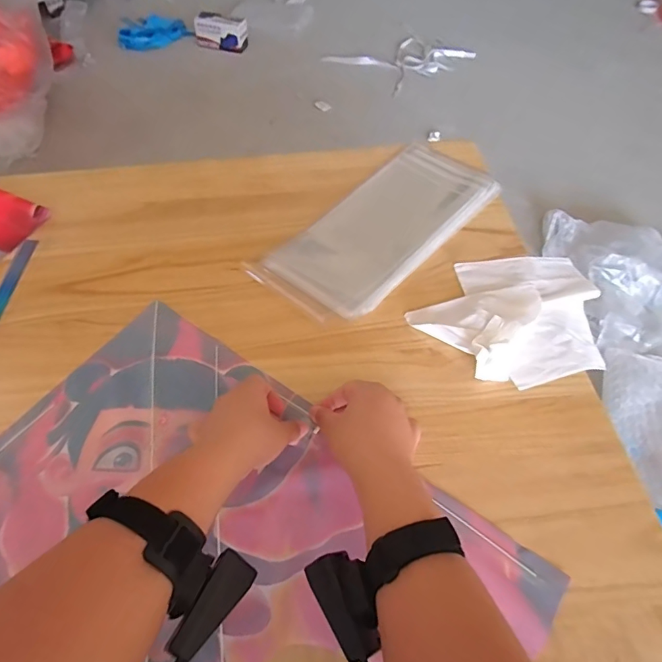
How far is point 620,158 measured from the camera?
5.273ft

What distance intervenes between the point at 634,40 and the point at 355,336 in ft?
6.919

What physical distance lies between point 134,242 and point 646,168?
160.7 cm

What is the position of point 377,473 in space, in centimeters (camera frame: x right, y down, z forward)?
(3.4, 10.9, 34.8)

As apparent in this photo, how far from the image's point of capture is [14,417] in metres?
0.470

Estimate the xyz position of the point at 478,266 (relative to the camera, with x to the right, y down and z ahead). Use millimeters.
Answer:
(188, -82, 615)

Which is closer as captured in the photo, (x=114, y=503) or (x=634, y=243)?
(x=114, y=503)

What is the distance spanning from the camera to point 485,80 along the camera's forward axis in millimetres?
1802

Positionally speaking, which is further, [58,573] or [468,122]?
[468,122]

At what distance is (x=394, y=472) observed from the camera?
13.68 inches

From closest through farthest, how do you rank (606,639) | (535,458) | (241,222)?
(606,639), (535,458), (241,222)

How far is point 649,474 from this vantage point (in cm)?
96.9

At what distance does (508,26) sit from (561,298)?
6.063ft

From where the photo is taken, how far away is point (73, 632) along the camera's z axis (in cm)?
21.0

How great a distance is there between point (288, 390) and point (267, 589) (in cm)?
19.9

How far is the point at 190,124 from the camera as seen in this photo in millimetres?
1622

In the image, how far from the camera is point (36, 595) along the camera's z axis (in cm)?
21.2

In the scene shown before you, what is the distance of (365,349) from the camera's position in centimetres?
53.9

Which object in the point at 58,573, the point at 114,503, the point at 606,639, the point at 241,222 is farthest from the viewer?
the point at 241,222

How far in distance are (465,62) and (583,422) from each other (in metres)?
1.758

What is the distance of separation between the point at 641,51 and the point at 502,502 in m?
2.103

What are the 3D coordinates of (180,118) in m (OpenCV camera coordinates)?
(-0.539, -0.753, 1.632)

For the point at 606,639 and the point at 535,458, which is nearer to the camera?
the point at 606,639
